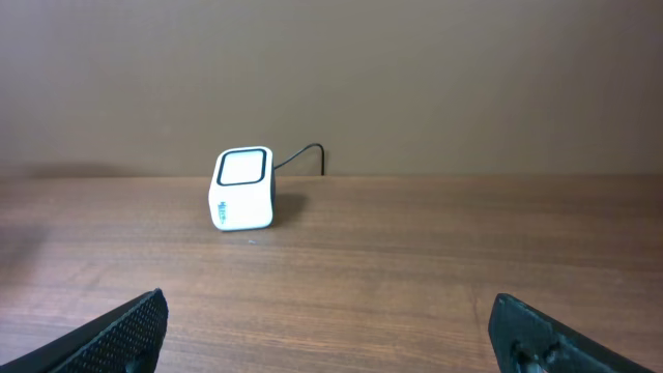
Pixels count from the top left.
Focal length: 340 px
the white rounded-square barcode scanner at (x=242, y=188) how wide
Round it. 9cm
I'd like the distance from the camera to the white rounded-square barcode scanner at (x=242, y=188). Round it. 48cm
